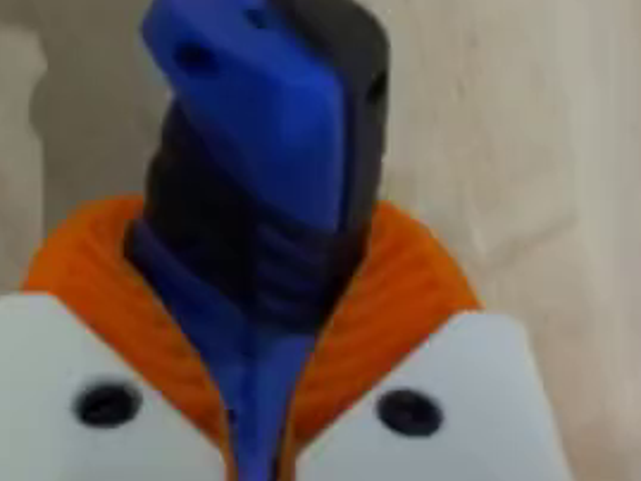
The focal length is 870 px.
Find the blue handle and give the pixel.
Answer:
[256, 151]

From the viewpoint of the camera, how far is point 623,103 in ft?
1.129

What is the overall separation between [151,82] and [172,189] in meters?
0.112

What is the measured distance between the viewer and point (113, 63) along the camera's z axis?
25.4cm

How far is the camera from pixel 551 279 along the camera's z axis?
0.378 m

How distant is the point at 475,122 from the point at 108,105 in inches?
5.30

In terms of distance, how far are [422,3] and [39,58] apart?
0.126m

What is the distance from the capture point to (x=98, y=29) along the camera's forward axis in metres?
0.248

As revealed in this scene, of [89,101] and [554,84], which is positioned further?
[554,84]

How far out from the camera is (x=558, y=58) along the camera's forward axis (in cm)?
32.1

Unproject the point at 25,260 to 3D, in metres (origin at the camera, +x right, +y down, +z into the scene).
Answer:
(-0.095, 0.007, 0.275)

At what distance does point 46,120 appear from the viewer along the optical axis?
255 millimetres

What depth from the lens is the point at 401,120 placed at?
1.008ft

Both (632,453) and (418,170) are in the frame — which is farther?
(632,453)

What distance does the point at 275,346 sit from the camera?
16.6cm

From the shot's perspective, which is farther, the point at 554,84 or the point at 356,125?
the point at 554,84

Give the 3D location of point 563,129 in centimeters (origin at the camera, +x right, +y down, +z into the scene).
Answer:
(9.1, -4.3, 33.9)

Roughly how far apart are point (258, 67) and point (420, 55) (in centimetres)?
16.2
